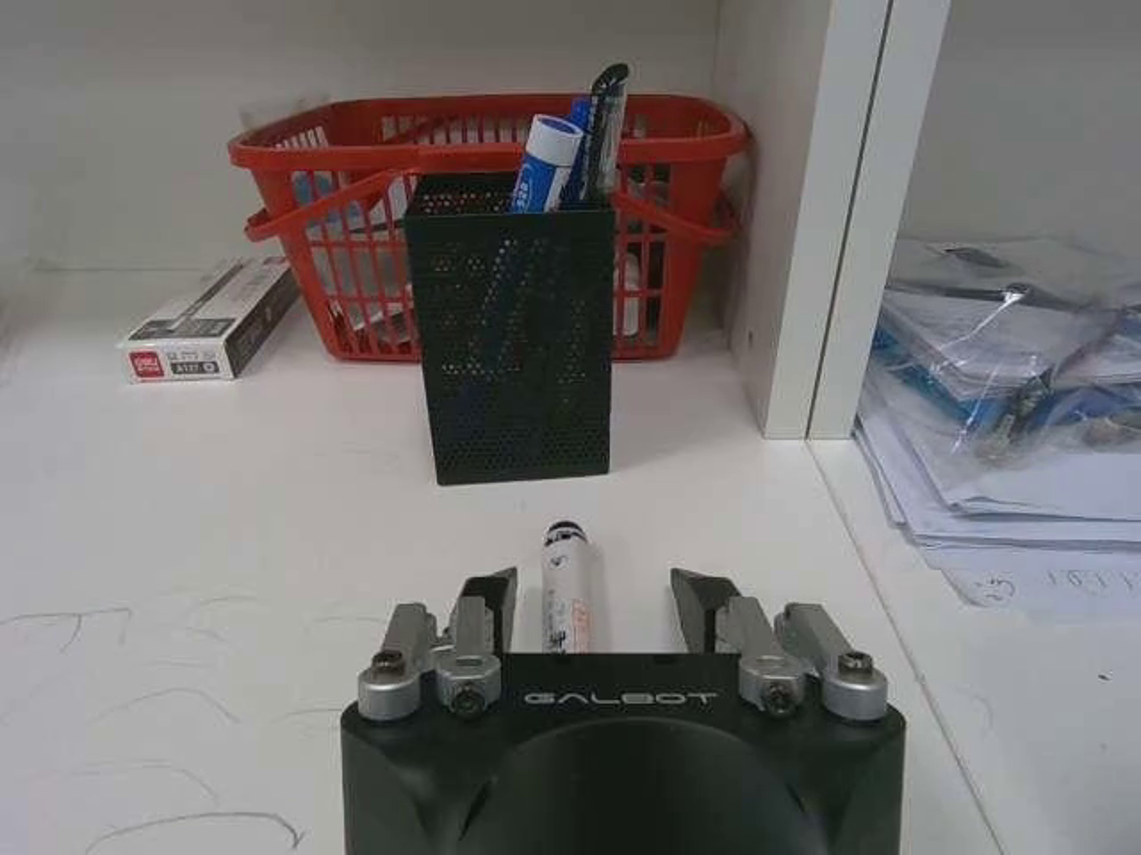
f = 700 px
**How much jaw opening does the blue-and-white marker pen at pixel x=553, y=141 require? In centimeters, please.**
around 1.5 cm

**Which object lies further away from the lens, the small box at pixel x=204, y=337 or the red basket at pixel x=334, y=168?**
the small box

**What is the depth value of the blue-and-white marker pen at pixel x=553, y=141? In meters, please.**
around 0.218 m

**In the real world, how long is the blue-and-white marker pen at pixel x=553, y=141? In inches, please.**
around 1.2 in

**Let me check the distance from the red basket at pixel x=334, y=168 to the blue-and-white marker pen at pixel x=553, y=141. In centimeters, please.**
around 13.6 cm

